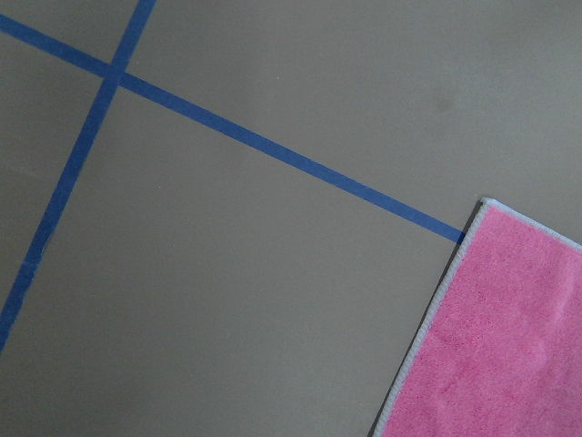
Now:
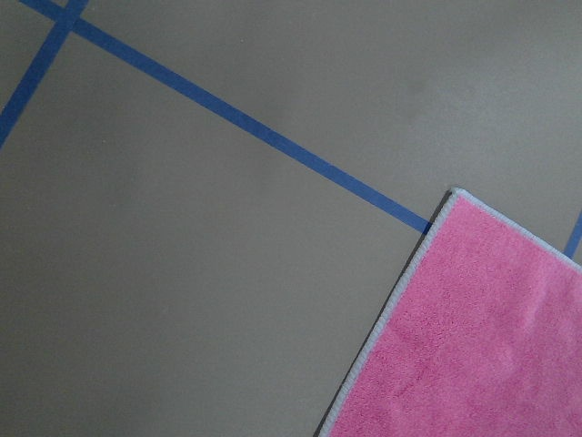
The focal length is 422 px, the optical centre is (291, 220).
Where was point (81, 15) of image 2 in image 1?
[126, 70]
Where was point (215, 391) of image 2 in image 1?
[277, 403]
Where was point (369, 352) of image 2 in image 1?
[414, 357]
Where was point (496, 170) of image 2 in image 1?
[523, 177]
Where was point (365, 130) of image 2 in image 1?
[398, 152]
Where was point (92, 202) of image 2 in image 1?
[154, 244]
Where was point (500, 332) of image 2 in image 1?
[533, 327]
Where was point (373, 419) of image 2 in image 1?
[421, 415]
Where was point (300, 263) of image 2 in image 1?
[346, 282]
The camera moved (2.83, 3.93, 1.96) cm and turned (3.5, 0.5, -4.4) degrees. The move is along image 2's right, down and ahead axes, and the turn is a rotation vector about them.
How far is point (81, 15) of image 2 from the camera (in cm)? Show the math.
In image 1: (126, 70)
Lens distortion: small
With the camera's turn undone = (126, 70) rotated by (-3.5, -0.5, 4.4) degrees = (136, 86)
Shift in y = 86 - 15 = 71 px
Pixels from centre = 86 - 220 = -134 px
Depth = (focal length * move down - pixels from centre * move ahead) / shift = (422 * 3.93 - (-134) * 1.96) / 71 = (1658.46 - (-262.64)) / 71 = 1921.1 / 71 = 27.1 cm
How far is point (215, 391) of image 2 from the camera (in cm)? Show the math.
In image 1: (277, 403)
Lens distortion: small
With the camera's turn undone = (277, 403) rotated by (-3.5, -0.5, 4.4) degrees = (257, 433)
Shift in x = 257 - 215 = 42 px
Pixels from centre = 257 - 291 = -34 px
Depth = (focal length * move right - pixels from centre * move ahead) / shift = (422 * 2.83 - (-34) * 1.96) / 42 = (1194.26 - (-66.64)) / 42 = 1260.9 / 42 = 30.0 cm
